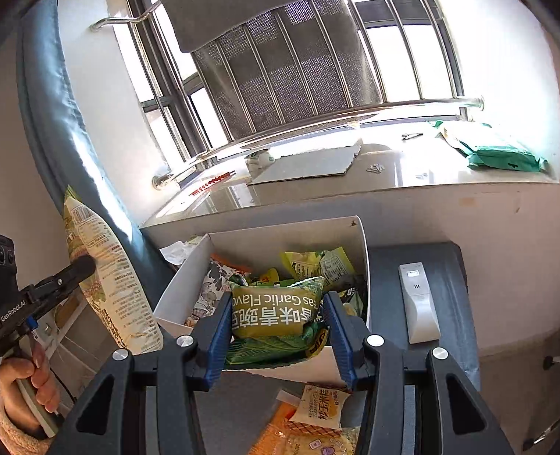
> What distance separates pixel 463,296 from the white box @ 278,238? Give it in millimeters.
Roughly 322 mm.
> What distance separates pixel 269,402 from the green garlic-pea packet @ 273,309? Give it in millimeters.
Roughly 227 mm.
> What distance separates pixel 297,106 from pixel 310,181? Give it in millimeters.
Roughly 413 mm.
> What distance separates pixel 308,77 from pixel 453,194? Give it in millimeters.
Roughly 604 mm.
